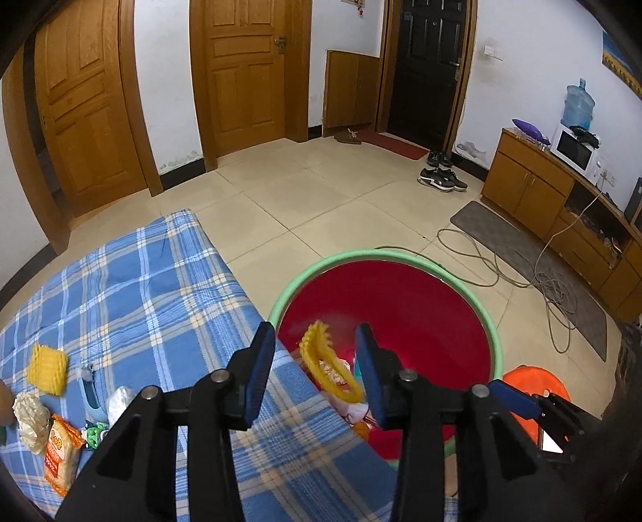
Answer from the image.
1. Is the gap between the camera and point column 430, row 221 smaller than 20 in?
no
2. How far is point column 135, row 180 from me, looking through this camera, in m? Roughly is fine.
1.40 m
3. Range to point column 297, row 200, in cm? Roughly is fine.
135 cm
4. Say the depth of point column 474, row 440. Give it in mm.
49 mm
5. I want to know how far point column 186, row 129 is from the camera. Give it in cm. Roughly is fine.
130 cm
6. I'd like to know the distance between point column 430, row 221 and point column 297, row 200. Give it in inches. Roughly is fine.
30 in
